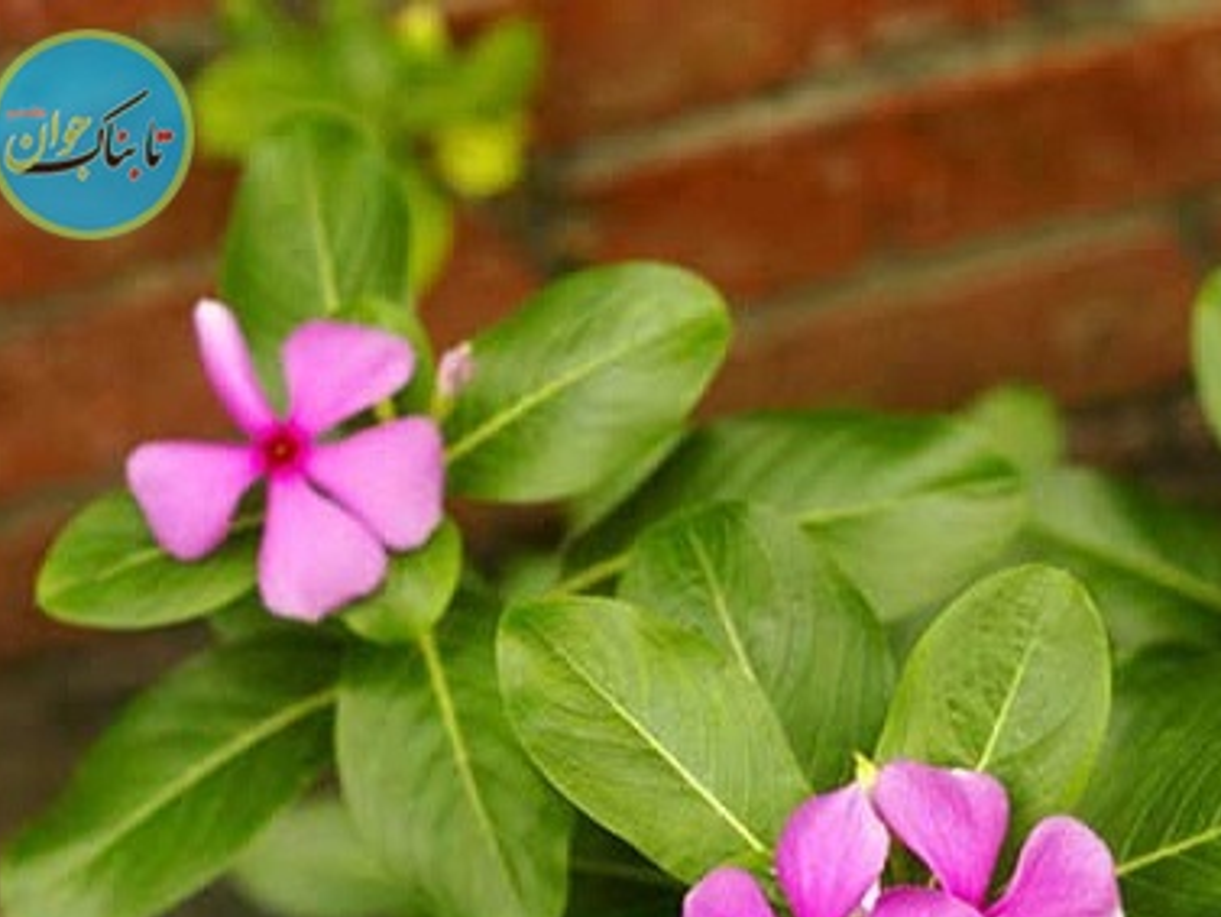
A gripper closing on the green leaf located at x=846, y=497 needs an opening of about 1 inch.
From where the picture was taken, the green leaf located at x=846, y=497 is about 22 inches away.
